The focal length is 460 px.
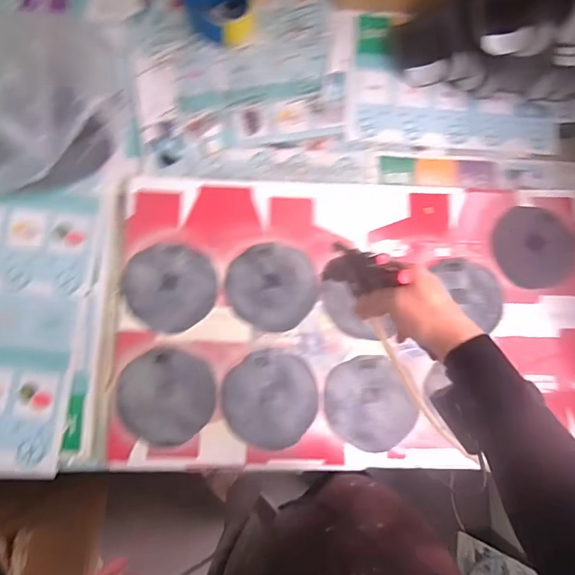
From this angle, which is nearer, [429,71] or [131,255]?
[131,255]

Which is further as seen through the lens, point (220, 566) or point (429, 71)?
point (429, 71)

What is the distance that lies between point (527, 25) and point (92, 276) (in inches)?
31.91

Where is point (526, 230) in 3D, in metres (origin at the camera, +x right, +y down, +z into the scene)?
(0.413, -0.098, 0.789)

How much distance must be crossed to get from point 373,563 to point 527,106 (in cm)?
82.7

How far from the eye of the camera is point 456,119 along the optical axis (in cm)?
85.3

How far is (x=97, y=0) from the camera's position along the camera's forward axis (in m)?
0.855

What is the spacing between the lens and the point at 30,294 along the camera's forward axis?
0.731m

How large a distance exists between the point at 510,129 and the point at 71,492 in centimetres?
113.9

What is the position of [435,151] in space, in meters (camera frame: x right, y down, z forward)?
(0.269, -0.248, 0.832)

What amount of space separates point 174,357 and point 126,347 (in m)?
0.079

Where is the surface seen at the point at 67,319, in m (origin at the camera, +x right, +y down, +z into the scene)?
(-0.350, 0.051, 0.729)

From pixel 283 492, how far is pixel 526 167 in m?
0.962

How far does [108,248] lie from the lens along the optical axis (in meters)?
0.757

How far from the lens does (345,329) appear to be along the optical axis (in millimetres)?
746

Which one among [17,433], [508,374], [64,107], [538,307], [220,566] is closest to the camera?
[508,374]

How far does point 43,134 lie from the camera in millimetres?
590

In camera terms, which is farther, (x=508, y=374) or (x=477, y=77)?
(x=477, y=77)

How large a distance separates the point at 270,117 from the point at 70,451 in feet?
2.106

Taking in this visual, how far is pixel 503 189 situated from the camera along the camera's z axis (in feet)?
2.660

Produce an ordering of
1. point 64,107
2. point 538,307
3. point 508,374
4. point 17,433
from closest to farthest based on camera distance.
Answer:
1. point 508,374
2. point 64,107
3. point 17,433
4. point 538,307

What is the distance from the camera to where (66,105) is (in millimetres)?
612

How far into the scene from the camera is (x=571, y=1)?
27.20 inches
